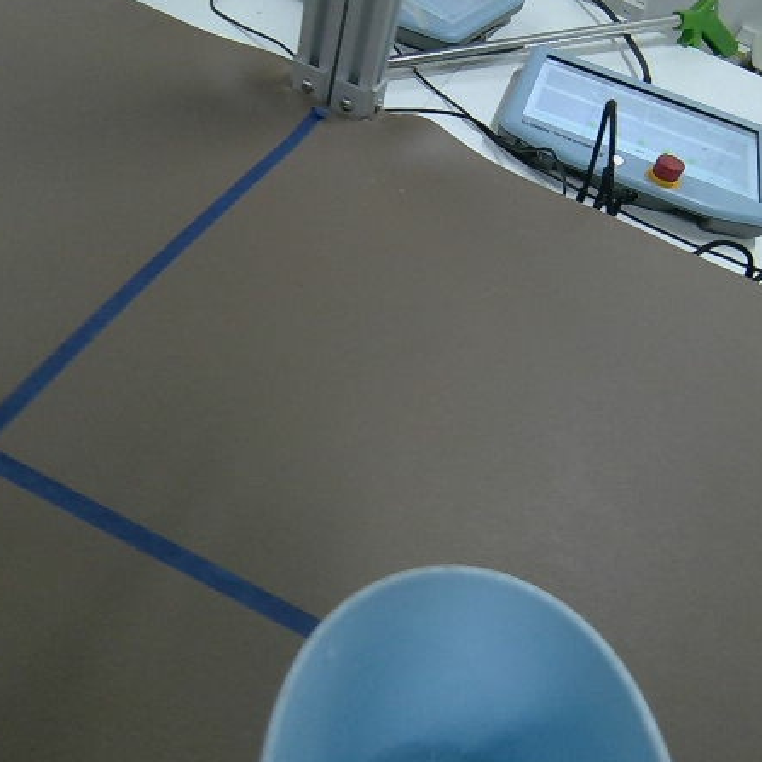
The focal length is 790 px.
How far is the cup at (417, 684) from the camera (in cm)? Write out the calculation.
Real size ≈ 7.4 cm
Edges: (283, 684), (636, 684)
Size in the image = 636 − 283 = 353 px
Depth = focal length × real size ÷ size in the image = 790 × 7.4 ÷ 353 = 16.6 cm
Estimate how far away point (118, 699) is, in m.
0.294
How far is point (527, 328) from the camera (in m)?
0.482
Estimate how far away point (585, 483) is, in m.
0.413
